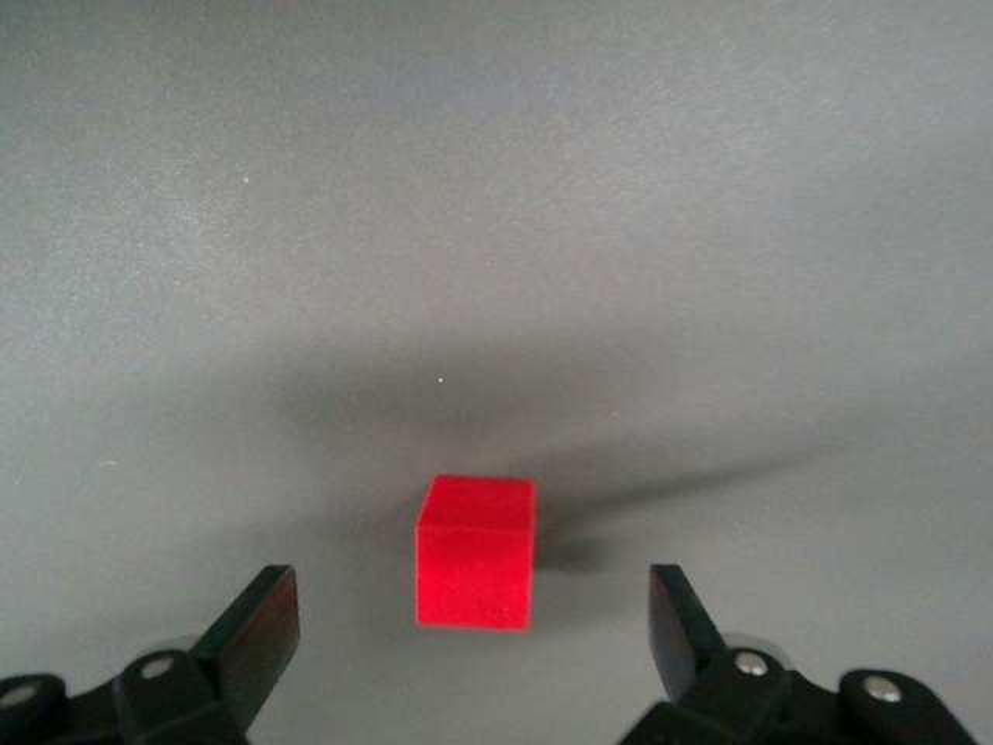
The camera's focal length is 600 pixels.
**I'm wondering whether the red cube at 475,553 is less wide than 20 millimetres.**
No.

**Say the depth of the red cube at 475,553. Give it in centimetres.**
I'd estimate 17.3 centimetres.

